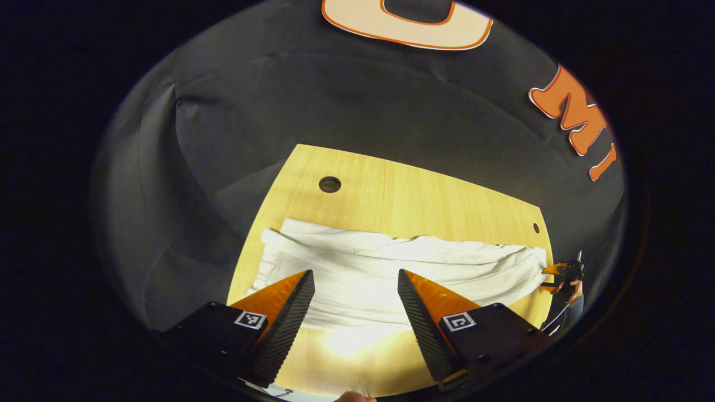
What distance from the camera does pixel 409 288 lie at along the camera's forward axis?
11.2cm

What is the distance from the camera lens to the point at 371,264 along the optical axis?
1.094 ft

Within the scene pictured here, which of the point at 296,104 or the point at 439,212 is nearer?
the point at 296,104

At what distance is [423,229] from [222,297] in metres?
1.041

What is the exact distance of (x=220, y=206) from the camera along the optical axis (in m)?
0.484

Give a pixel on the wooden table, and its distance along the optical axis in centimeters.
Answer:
(402,196), 46.0 centimeters

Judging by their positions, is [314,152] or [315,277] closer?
[315,277]

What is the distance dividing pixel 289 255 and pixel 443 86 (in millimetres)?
486

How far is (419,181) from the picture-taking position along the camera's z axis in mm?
505

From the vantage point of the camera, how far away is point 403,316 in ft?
0.900

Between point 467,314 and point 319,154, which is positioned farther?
point 319,154

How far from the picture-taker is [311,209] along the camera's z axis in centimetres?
39.5

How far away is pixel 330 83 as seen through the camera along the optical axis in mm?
287

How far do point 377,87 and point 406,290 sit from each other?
0.379 meters

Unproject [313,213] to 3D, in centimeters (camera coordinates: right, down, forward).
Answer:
(-9.4, 2.2, 39.1)

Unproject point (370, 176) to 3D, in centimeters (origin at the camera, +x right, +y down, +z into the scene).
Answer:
(3.9, -8.8, 48.5)

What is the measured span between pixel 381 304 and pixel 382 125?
1.455 ft

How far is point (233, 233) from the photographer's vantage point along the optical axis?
620 millimetres
